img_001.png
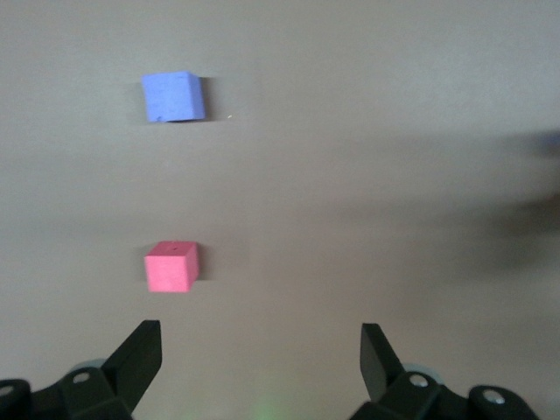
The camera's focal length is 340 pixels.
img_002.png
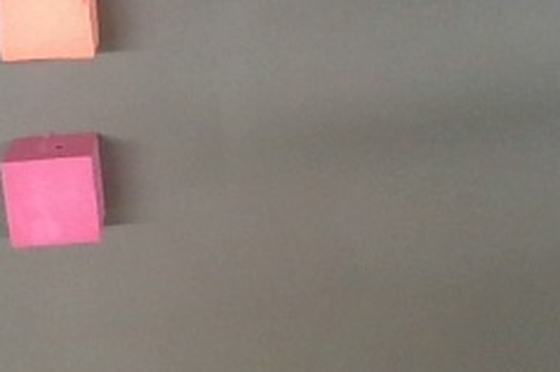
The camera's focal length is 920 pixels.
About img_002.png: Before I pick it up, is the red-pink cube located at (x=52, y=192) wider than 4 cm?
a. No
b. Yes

b

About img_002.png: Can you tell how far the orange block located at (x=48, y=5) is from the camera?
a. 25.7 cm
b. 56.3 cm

b

